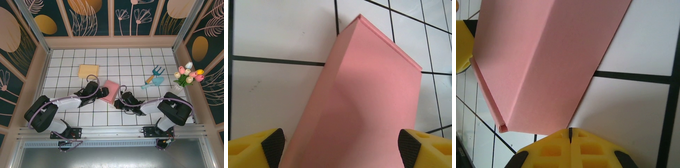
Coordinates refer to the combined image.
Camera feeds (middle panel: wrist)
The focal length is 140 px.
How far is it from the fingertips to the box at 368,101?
0.038 meters
